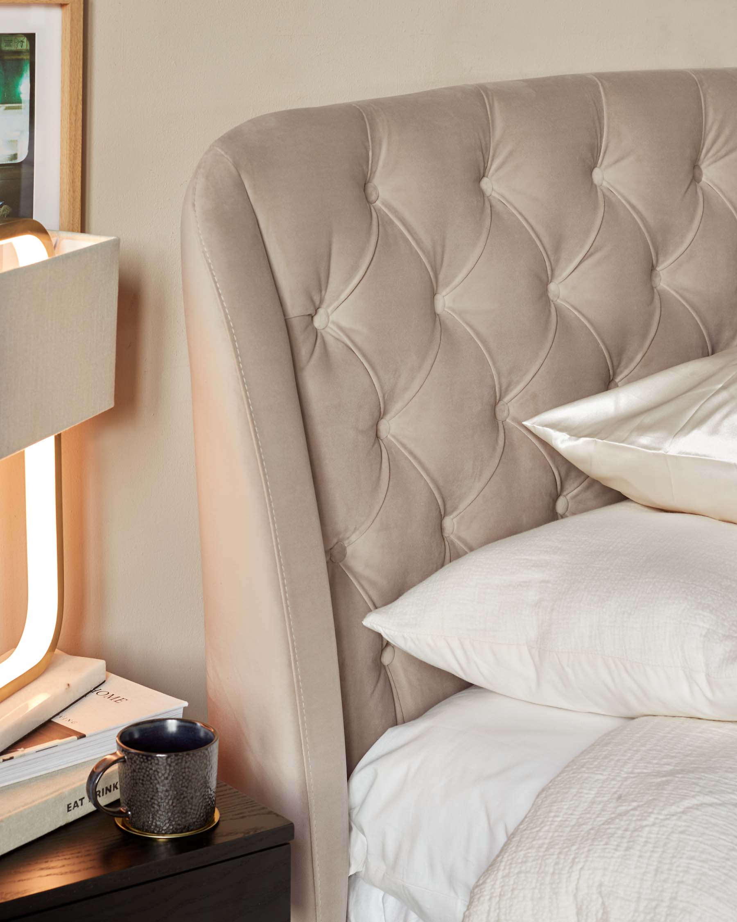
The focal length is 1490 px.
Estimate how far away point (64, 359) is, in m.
1.311
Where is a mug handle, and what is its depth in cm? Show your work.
Position in the image: (97, 779)
Opposite edges: (104, 755), (104, 812)
Size in the image = 812 - 755 = 57 px
Real size ≈ 4.9 cm
Distance from the camera = focal length * real size / size in the image = 1490 * 4.9 / 57 = 128.1 cm
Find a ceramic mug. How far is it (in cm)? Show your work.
Position in the image: (162, 776)
Opposite edges: (118, 820), (211, 727)
Size in the image = sqrt((211 - 118)^2 + (820 - 727)^2) = 132 px
Real size ≈ 11.4 cm
Distance from the camera = focal length * real size / size in the image = 1490 * 11.4 / 132 = 128.7 cm
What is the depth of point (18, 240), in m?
1.400
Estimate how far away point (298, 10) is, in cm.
165.2
